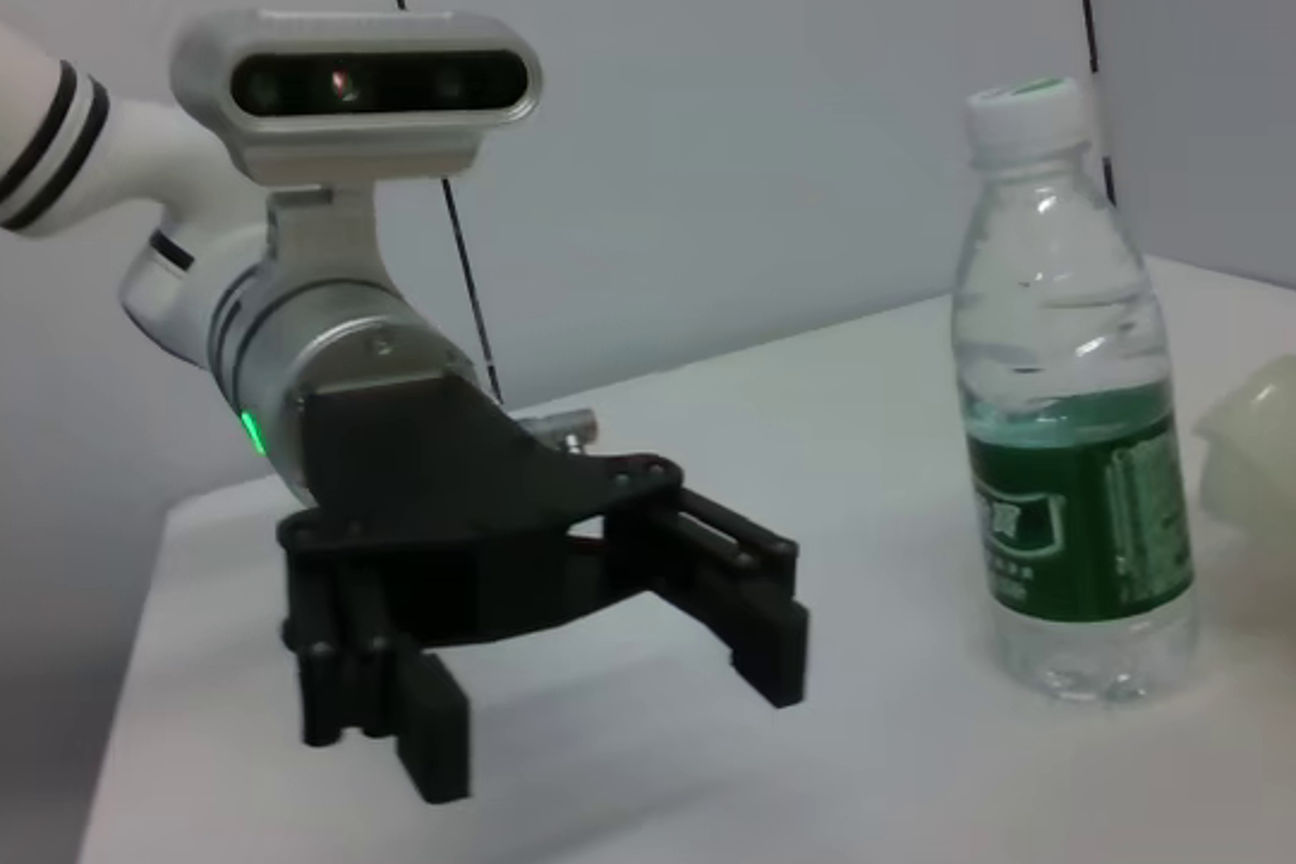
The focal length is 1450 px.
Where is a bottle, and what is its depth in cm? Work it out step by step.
Pixel: (1060, 350)
Endpoints: (1030, 84), (1102, 700)
Apparent size = √((1102 − 1030)² + (700 − 84)²) = 620 px
Physical size ≈ 17.7 cm
Depth = focal length × physical size ÷ apparent size = 1450 × 17.7 ÷ 620 = 41.4 cm
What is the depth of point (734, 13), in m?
0.849
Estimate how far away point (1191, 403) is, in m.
0.647
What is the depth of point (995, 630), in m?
0.478
